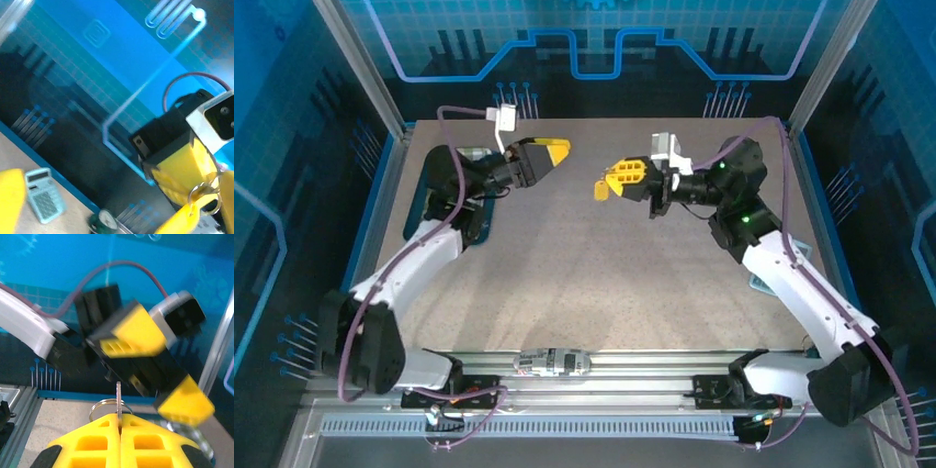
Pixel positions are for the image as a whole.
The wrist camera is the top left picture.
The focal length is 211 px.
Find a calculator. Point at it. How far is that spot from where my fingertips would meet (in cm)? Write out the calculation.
Where the fingertips would meet: pixel (120, 181), depth ≈ 9.3 cm
Calculator: pixel (45, 196), depth ≈ 60.7 cm
Ahead = object depth − fingertip depth = 60.7 − 9.3 = 51.4 cm
Right of the fingertips ≈ -21.2 cm
Down from the fingertips ≈ 23.4 cm
Distance = √(ahead² + right² + down²) = √(51.4² + (-21.2)² + 23.4²) = 60.3 cm
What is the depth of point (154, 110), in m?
0.75
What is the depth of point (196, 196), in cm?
15.3
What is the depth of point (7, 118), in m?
0.78
